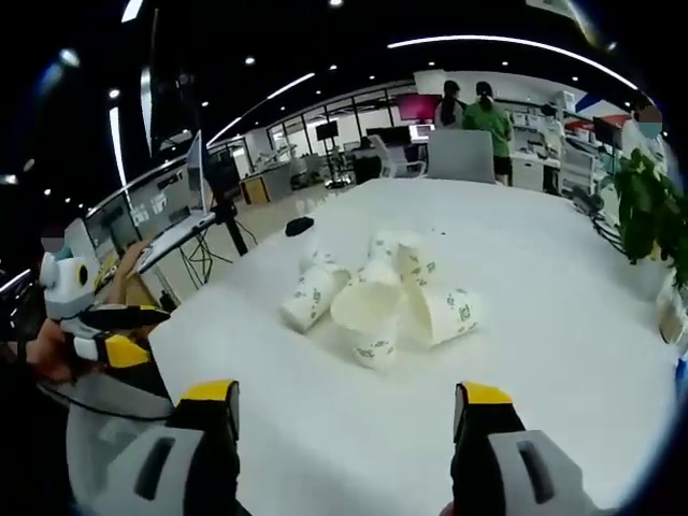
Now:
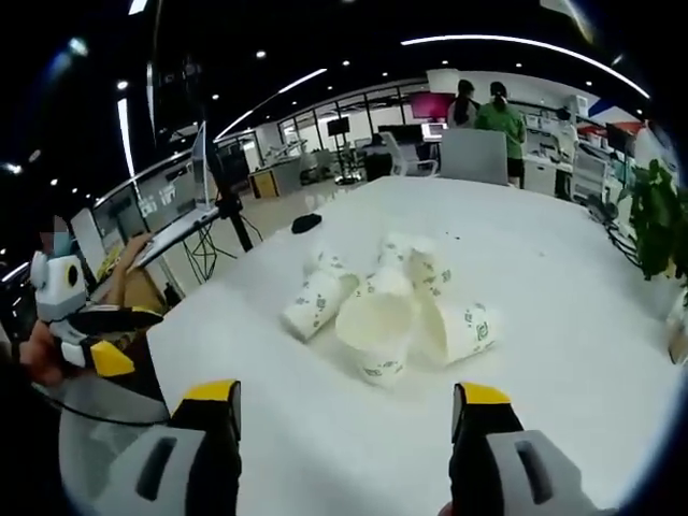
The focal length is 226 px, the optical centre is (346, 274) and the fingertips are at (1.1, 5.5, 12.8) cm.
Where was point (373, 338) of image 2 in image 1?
[365, 321]
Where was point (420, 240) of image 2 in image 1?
[407, 235]
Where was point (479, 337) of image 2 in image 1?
[462, 318]
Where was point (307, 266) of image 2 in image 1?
[303, 263]
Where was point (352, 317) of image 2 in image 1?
[345, 303]
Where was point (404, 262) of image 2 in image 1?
[393, 257]
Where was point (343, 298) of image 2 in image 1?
[337, 291]
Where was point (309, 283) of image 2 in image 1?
[304, 278]
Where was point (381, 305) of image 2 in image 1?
[371, 293]
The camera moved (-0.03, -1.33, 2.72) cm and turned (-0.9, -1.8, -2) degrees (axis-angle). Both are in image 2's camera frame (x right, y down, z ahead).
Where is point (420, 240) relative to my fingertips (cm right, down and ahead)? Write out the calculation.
In image 1: (407, 235)
Lens distortion: small
Corrected for the turn = (407, 235) rotated by (0.9, 1.8, 2) degrees = (416, 233)
Disparity in y = 233 - 240 = -7 px, too small to triangulate
Depth: about 30.5 cm
Right of the camera: about 10.6 cm
Down from the camera: about -4.8 cm
From the fingertips = (right, down, depth) - fingertips = (10.6, -4.8, 30.5) - (1.1, 5.5, 12.8) = (9.5, -10.3, 17.7) cm
Would closing now pinch that exact spot? no
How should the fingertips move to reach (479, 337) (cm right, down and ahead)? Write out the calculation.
In image 1: (462, 318)
Lens distortion: too large to triangulate
Depth: about 19.8 cm
Right of the camera: about 13.8 cm
Down from the camera: about 6.5 cm
From the fingertips = (right, down, depth) - fingertips = (13.8, 6.5, 19.8) - (1.1, 5.5, 12.8) = (12.7, 1.0, 7.0) cm
Would closing now pinch that exact spot? no
